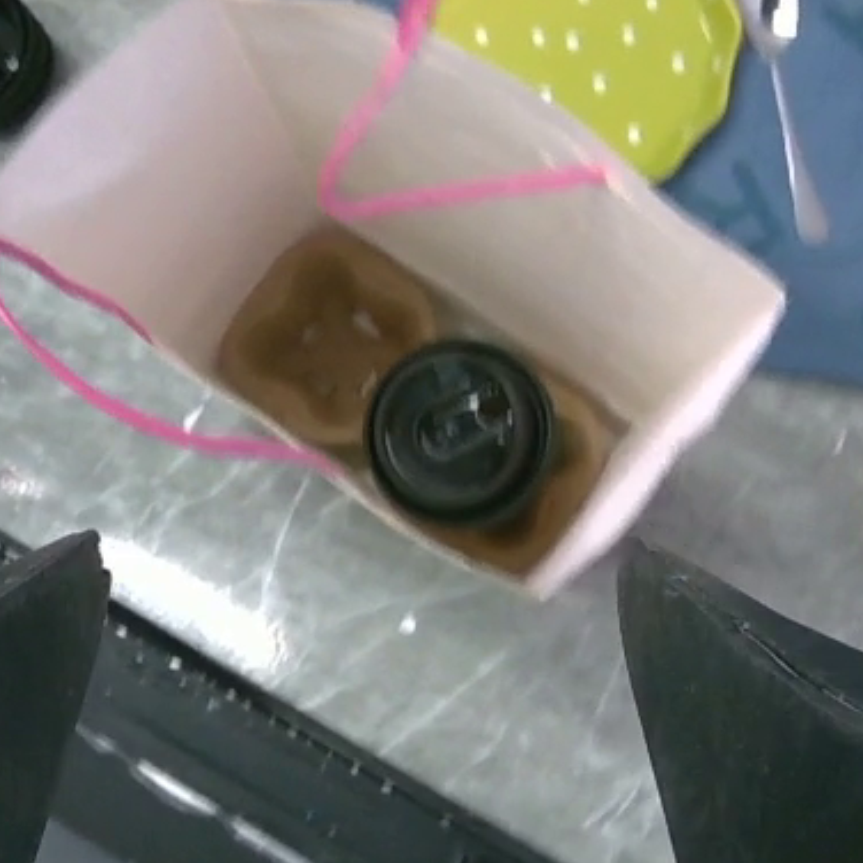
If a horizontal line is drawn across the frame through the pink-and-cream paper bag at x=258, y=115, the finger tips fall below it.
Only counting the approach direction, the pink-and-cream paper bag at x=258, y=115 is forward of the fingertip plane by 9.4 inches.
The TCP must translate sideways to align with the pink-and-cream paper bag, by 1.9 inches left.
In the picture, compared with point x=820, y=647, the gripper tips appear higher.
